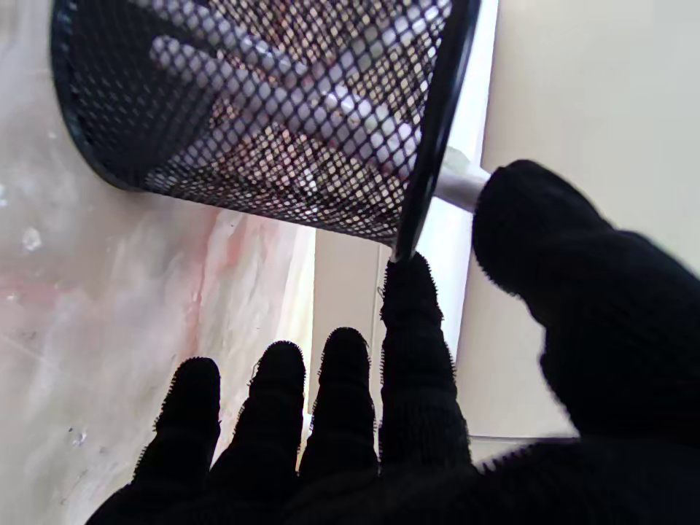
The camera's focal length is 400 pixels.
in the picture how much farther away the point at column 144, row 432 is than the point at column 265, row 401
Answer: 7.2cm.
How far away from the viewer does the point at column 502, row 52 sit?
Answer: 34.6cm.
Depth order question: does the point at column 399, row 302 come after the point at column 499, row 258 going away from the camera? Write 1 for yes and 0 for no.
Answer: 1
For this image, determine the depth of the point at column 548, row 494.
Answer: 4.9cm.
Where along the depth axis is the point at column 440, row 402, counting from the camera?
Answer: 10.1cm.
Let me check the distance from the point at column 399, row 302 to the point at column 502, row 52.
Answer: 32.0cm.
